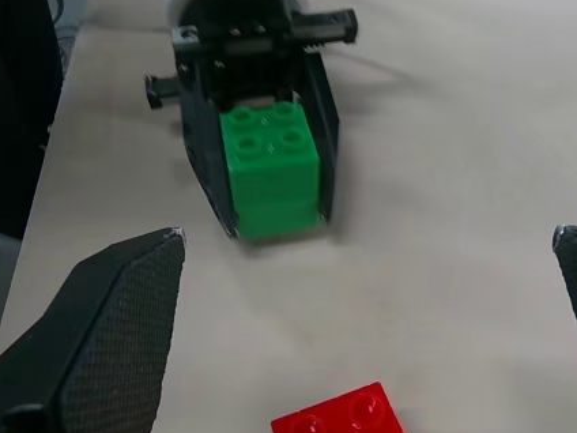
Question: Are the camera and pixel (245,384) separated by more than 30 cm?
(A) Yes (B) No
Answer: (B)

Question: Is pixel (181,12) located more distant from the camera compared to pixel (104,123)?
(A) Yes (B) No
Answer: (B)

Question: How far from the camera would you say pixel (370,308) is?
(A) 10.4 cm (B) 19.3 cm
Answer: (B)

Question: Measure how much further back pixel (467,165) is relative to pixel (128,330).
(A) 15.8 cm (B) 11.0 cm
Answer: (A)

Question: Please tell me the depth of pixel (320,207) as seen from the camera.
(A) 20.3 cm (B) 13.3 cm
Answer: (A)

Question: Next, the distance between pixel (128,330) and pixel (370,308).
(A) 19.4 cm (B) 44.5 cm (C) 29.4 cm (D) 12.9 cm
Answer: (D)

